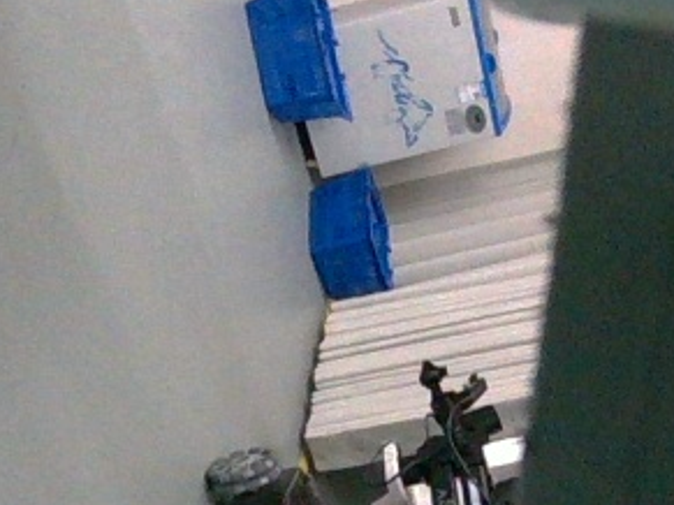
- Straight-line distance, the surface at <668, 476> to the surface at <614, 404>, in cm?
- 0.7 cm
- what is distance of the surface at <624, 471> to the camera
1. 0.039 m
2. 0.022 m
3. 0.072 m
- 3
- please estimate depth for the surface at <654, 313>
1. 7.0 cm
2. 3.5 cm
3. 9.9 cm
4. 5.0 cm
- 1
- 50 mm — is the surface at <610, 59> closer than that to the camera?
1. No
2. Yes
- 1
